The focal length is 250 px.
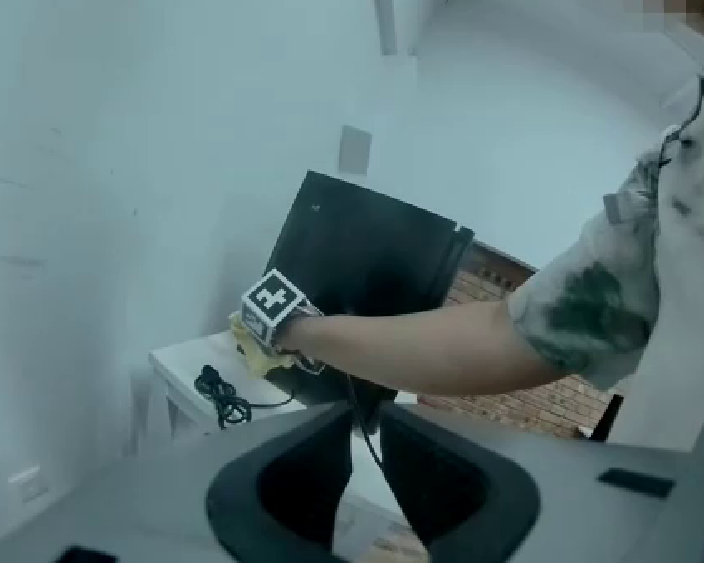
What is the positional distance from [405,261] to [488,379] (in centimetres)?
27.7

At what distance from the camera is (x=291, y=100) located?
26.69 inches

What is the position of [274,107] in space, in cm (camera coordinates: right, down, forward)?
(-23.4, -51.3, 63.6)

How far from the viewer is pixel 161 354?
45.5 centimetres

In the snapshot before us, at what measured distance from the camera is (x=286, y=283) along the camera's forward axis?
0.356 m

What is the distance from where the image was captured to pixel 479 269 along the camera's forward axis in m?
1.257

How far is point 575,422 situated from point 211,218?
2069mm

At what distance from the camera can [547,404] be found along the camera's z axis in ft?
3.741

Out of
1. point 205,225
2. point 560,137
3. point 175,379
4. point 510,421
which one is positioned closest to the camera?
point 175,379

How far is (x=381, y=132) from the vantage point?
1.080m

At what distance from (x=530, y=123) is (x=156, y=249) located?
5.479ft

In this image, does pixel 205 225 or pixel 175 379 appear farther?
pixel 205 225

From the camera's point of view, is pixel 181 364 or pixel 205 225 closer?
pixel 181 364

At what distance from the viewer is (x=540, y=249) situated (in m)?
1.043

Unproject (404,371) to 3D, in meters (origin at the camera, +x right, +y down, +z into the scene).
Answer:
(0.054, 0.095, 0.251)

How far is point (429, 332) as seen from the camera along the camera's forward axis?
24.6 centimetres

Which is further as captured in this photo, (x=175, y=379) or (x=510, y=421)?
(x=510, y=421)

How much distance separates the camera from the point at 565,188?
98.5 centimetres

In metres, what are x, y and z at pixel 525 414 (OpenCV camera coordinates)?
(0.999, 0.787, 1.173)

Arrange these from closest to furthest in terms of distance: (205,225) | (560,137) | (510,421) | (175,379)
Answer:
(175,379)
(205,225)
(560,137)
(510,421)

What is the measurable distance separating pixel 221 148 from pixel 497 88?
56.47 inches

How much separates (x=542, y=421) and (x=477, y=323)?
5.139 feet

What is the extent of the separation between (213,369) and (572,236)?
5.035 feet
